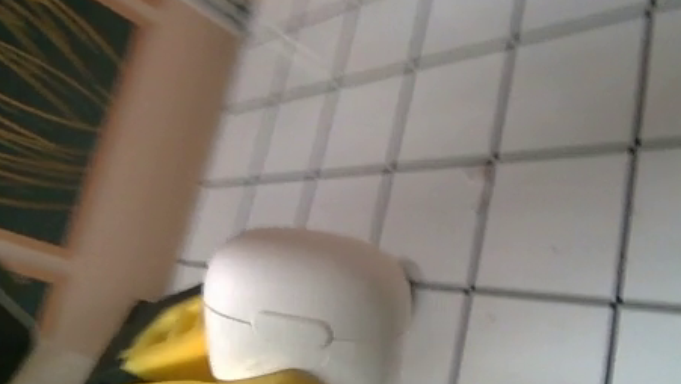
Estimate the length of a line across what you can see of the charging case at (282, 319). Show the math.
Physical size ≈ 4.1 cm
Edge pixels: (204, 304), (400, 343)
Apparent size = √((400 - 204)² + (343 - 304)²) = 200 px
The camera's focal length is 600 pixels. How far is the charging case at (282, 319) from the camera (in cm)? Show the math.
Depth = focal length × physical size / apparent size = 600 × 4.1 / 200 = 12.3 cm
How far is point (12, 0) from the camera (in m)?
0.68
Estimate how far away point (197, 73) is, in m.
0.84
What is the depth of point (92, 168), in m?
0.74
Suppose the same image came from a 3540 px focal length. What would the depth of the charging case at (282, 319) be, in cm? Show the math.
Depth = focal length × physical size / apparent size = 3540 × 4.1 / 200 = 72.6 cm
